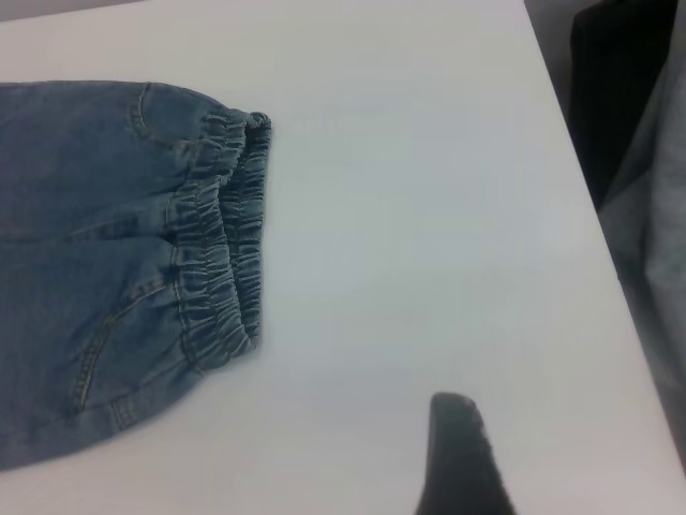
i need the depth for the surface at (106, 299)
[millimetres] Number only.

482

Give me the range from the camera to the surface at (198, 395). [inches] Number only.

17.7

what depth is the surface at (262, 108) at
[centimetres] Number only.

58.5

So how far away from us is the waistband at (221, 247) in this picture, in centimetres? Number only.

49.6

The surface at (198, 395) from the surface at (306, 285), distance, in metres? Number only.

0.109

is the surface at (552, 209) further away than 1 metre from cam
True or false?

False

